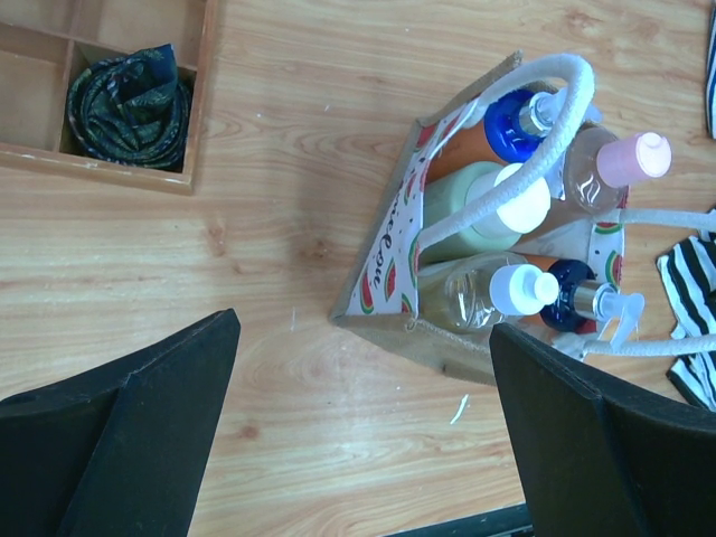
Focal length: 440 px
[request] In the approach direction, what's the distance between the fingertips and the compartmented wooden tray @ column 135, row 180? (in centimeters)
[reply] 18 cm
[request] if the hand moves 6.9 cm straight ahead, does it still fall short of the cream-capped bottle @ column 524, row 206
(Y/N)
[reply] Y
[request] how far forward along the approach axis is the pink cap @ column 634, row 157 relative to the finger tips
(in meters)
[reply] 0.15 m
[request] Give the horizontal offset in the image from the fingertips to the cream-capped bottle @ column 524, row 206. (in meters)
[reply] right 0.10 m
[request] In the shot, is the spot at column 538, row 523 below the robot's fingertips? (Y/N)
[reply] Y
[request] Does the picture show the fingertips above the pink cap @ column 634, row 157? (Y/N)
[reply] N
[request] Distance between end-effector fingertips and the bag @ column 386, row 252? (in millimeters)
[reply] 177 mm
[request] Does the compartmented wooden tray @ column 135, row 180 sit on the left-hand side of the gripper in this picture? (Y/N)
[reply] Y
